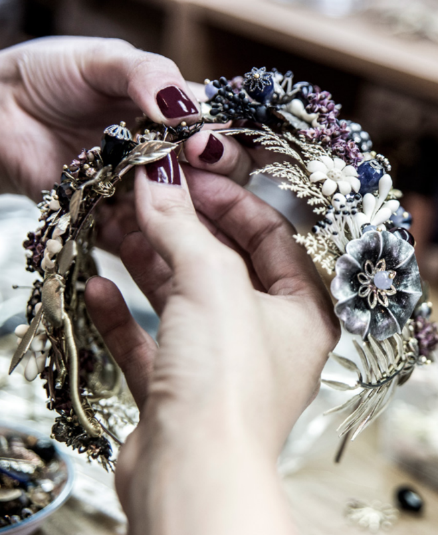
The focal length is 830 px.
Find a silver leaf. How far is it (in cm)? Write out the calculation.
Location: (145, 154)
Edges: (116, 167), (174, 143)
Span in the image = √((174 - 116)² + (167 - 143)²) = 63 px
True span ≈ 2.3 cm
Depth = focal length · true span / span in the image = 830 · 2.3 / 63 = 30.3 cm
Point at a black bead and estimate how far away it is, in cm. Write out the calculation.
Location: (114, 149)
Edges: (101, 158), (128, 140)
Span in the image = √((128 - 101)² + (158 - 140)²) = 32 px
True span ≈ 1.2 cm
Depth = focal length · true span / span in the image = 830 · 1.2 / 32 = 31.1 cm
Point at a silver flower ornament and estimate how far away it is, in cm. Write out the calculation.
Location: (376, 284)
Edges: (364, 338), (384, 231)
Span in the image = √((384 - 364)² + (338 - 231)²) = 109 px
True span ≈ 3.9 cm
Depth = focal length · true span / span in the image = 830 · 3.9 / 109 = 29.7 cm
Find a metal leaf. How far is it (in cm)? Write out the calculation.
Location: (26, 341)
Edges: (9, 374), (42, 307)
Span in the image = √((42 - 9)² + (374 - 307)²) = 75 px
True span ≈ 2.8 cm
Depth = focal length · true span / span in the image = 830 · 2.8 / 75 = 31.0 cm
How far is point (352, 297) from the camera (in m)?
0.288
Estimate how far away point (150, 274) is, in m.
0.388
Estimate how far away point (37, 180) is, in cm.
45.1
